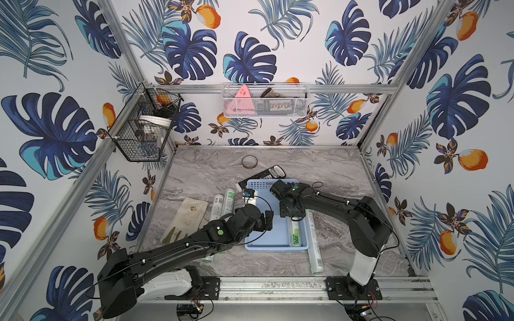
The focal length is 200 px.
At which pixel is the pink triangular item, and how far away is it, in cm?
(242, 104), 88.6 cm
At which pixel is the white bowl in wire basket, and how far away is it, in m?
(146, 122), 0.794 m
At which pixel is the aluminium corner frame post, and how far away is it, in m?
(442, 11), 0.712 m
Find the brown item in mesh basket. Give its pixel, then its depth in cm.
(269, 92), 91.6 cm
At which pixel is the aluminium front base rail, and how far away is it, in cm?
(404, 288), 77.4 cm
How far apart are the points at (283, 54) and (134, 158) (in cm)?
75.3
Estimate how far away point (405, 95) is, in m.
0.930
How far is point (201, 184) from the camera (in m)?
1.064
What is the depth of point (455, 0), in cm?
68.5
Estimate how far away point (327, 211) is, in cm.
57.8
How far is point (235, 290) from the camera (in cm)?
76.9
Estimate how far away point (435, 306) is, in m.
0.731
